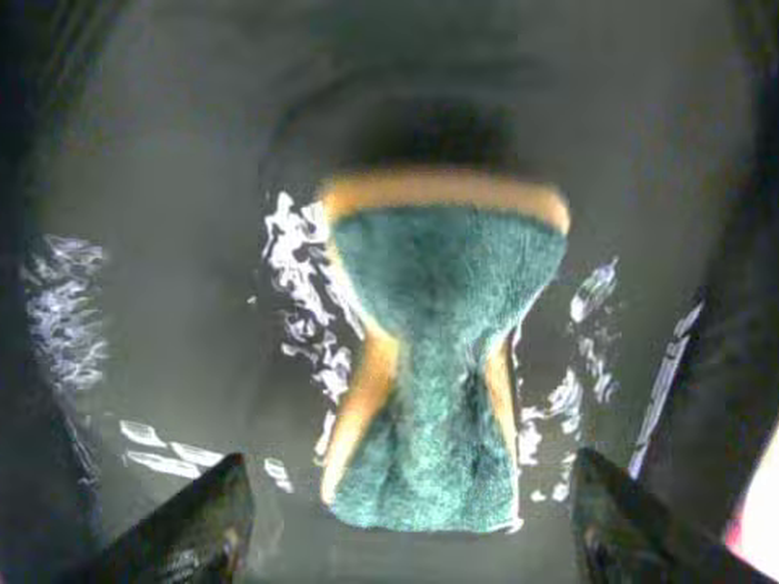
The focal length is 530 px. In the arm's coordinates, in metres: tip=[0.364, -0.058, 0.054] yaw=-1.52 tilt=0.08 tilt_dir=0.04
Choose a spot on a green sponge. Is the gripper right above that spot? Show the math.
Green sponge: pixel (438, 373)
Spot straight below the gripper: (411, 383)
Offset right in the picture ≈ 0.007 m
Offset up in the picture ≈ 0.003 m
Picture right, in the arm's axes = (cos(yaw), sin(yaw)) = (cos(-1.52), sin(-1.52)) = (0.051, -0.999)
Picture up, in the arm's axes = (-sin(yaw), cos(yaw)) = (0.999, 0.051)
Move = offset right × picture right + offset up × picture up = 0.007 × (0.051, -0.999) + 0.003 × (0.999, 0.051) = (0.003, -0.007) m
Goal = tip + move = (0.364, -0.058) + (0.003, -0.007) = (0.367, -0.065) m
Length of the move = √(0.003² + (-0.007)²) = 0.008 m
Lined up (within 0.02 m)? 0.008 < 0.02, so yes
